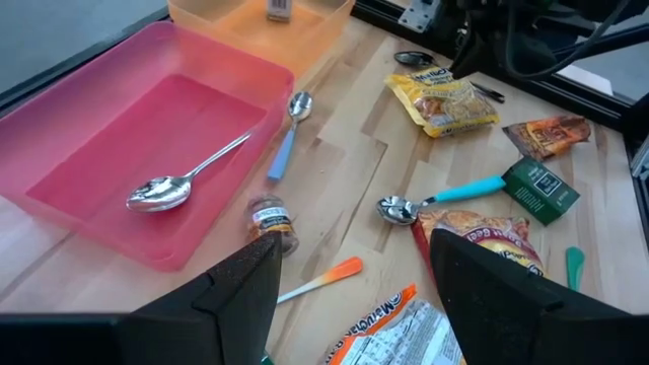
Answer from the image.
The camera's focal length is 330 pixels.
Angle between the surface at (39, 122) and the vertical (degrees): 4 degrees
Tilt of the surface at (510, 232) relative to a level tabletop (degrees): 18 degrees
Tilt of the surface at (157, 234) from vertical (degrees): 88 degrees
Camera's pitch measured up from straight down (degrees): 37 degrees
